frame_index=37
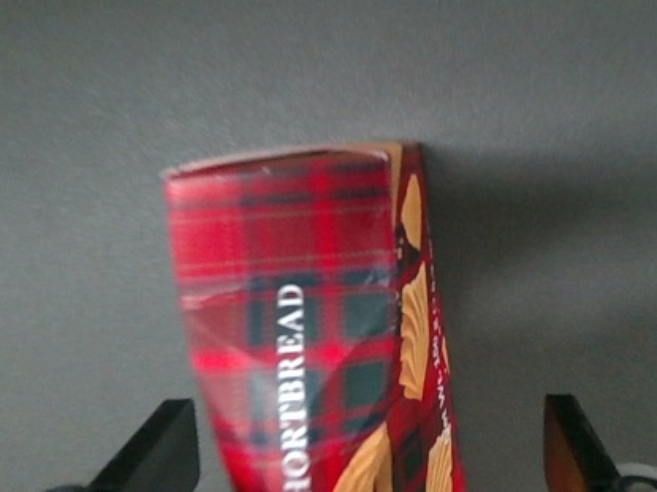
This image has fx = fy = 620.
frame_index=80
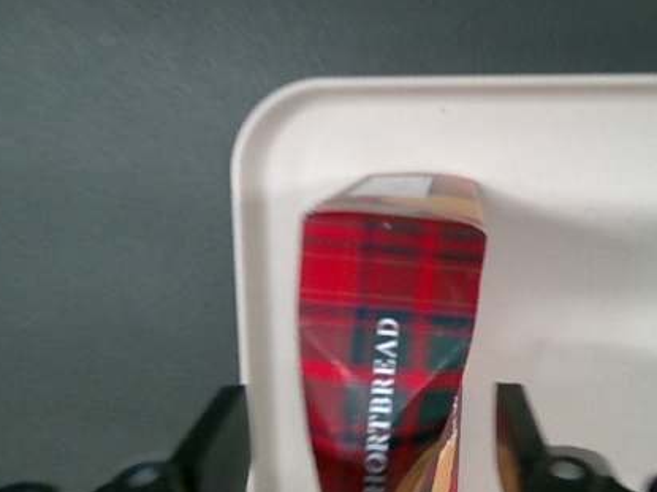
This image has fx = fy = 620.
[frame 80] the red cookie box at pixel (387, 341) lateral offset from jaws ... 0.7 centimeters right.
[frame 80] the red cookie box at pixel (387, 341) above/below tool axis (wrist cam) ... 3.2 centimeters up.
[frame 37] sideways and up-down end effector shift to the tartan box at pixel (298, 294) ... 0.7 centimeters left, 4.6 centimeters up.
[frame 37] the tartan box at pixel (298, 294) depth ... 10.5 centimeters.
